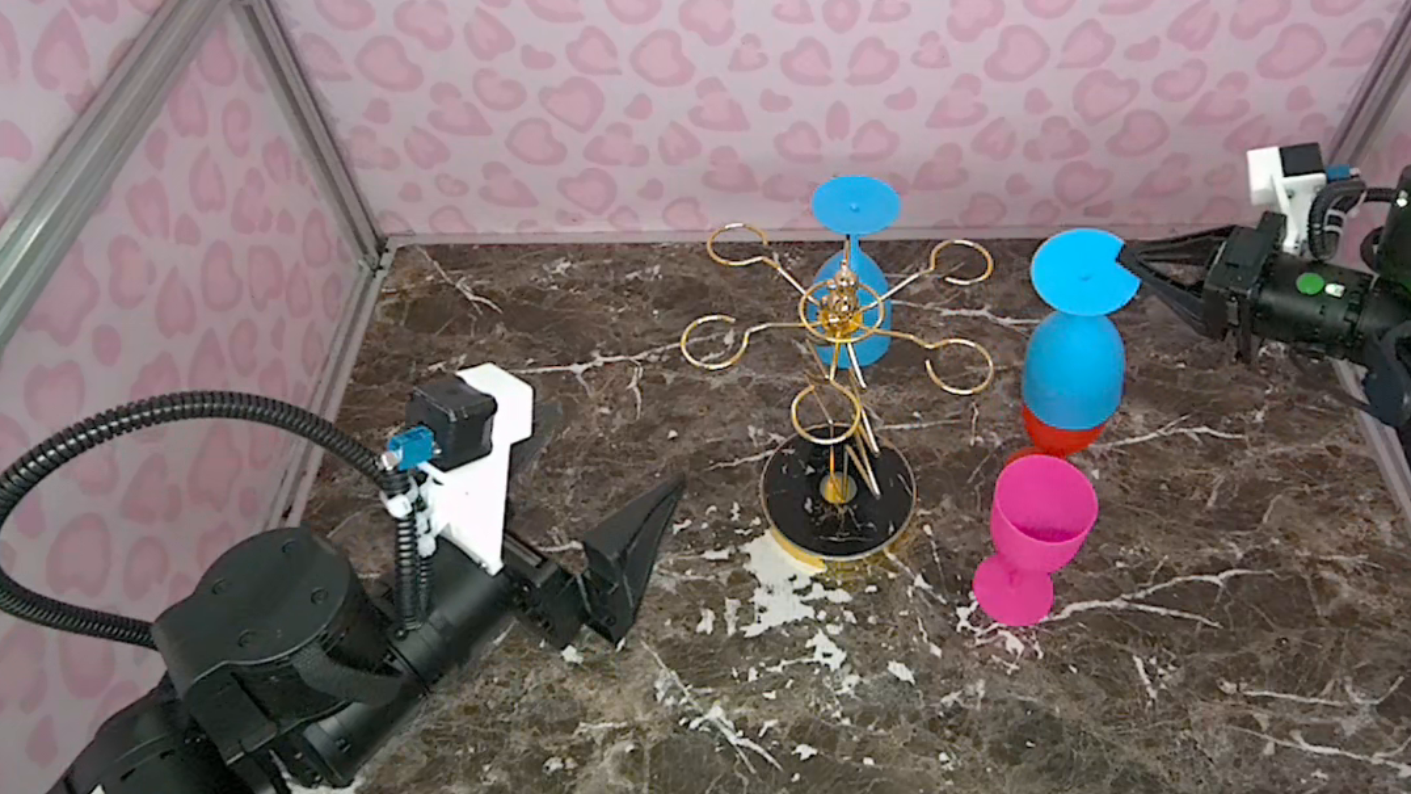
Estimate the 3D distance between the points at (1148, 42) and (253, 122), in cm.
95.6
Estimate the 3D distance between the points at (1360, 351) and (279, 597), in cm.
59.2
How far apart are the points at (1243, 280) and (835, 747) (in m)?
0.519
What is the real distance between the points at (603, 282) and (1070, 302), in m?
0.650
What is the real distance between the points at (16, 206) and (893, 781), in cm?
80.8
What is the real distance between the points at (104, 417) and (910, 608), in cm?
72.1
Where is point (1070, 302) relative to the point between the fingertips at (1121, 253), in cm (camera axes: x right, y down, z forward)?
-3.9, 3.5, -0.9
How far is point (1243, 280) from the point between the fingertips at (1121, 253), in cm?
10.8
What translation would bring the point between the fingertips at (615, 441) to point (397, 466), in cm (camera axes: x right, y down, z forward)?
-6.6, -0.7, -13.8
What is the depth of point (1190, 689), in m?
0.873
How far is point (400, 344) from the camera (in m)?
1.134
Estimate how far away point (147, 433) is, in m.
0.346
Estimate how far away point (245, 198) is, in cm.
102.0
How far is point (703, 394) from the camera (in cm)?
108.5
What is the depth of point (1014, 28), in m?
1.050
